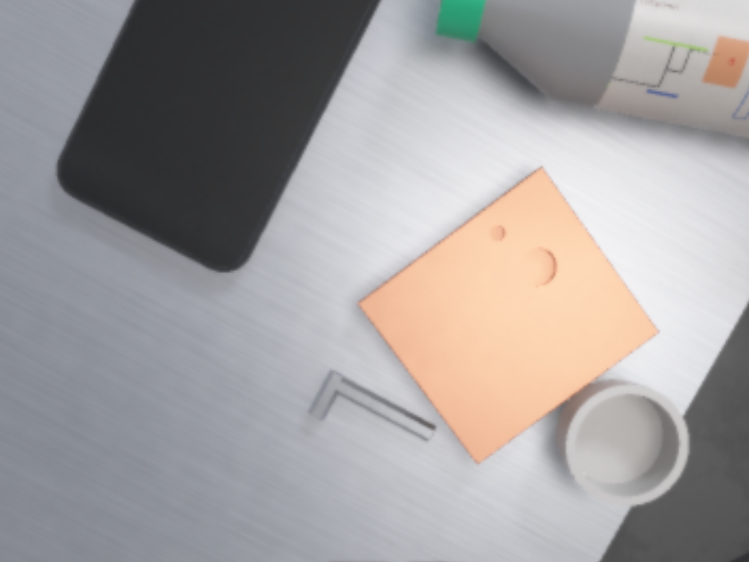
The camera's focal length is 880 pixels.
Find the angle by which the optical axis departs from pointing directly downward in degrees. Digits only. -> 1
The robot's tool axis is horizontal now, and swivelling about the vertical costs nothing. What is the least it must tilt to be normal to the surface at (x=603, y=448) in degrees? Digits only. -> 90
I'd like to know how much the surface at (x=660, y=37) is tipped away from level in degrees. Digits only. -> 22
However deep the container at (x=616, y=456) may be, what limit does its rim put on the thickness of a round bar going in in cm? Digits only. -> 4
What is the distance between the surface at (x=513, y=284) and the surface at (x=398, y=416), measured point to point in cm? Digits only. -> 6
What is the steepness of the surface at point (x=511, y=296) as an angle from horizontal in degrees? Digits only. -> 0
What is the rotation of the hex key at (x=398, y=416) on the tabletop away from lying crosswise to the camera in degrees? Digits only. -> 28
